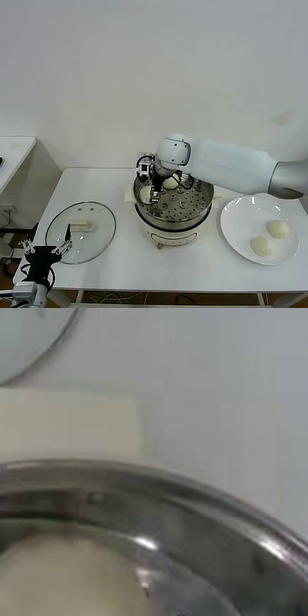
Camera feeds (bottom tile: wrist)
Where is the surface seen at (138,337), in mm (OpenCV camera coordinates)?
(-14, -97, 472)

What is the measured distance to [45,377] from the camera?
0.427 m

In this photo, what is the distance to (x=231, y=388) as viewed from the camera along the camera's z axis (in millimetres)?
500

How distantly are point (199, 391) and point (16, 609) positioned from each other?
0.300 m

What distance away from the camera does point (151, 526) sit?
0.235 metres

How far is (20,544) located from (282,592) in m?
0.111

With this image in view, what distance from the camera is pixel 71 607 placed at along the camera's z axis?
223 millimetres

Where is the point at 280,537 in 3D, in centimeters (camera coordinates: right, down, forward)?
(4.7, 2.9, 23.5)

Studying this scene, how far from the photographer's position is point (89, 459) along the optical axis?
189 millimetres

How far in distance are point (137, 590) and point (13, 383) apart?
0.225 meters

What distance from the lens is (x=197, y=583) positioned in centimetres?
27.0

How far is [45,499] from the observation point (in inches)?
8.97

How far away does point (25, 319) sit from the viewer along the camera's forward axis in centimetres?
43.2

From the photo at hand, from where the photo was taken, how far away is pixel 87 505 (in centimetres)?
23.2

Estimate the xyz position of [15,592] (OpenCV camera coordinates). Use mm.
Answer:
(-55, 51, 223)
